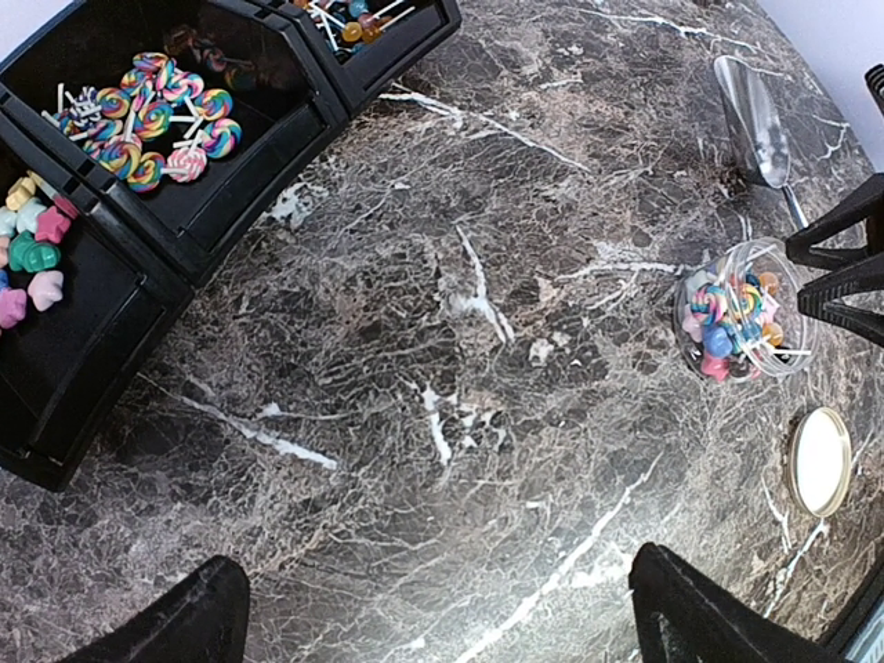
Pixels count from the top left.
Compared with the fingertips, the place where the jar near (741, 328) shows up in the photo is higher.
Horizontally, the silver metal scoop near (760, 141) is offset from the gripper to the right.
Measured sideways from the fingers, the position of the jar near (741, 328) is 17cm right.
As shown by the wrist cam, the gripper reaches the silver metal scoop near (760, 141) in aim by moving up.
